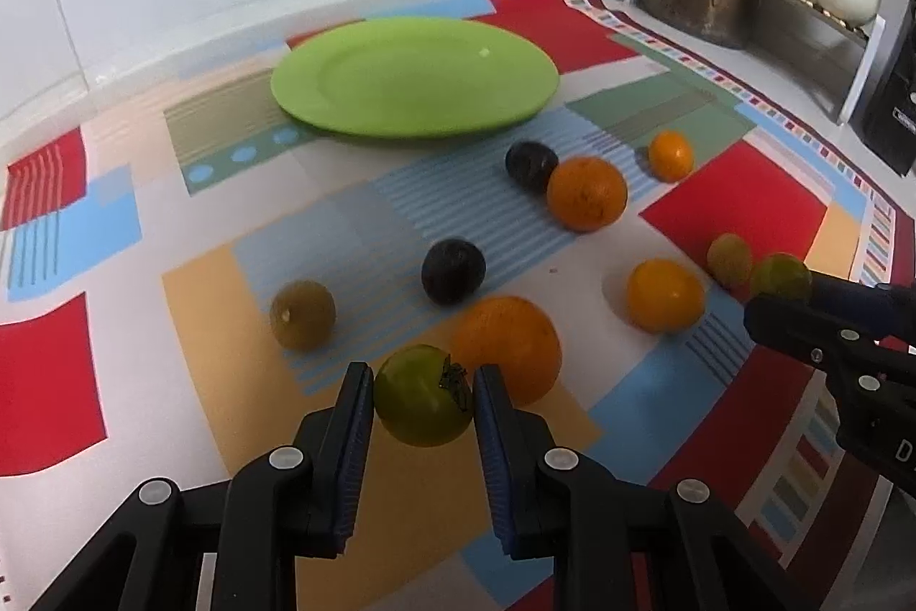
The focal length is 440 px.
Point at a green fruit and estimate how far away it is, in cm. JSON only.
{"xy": [423, 395], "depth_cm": 10.9}
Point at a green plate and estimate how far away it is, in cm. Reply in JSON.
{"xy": [414, 76], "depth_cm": 32.0}
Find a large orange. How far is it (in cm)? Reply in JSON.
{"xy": [507, 348], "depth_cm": 13.8}
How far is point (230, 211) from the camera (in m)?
0.229
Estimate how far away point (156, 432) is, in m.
0.146
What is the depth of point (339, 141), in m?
0.270
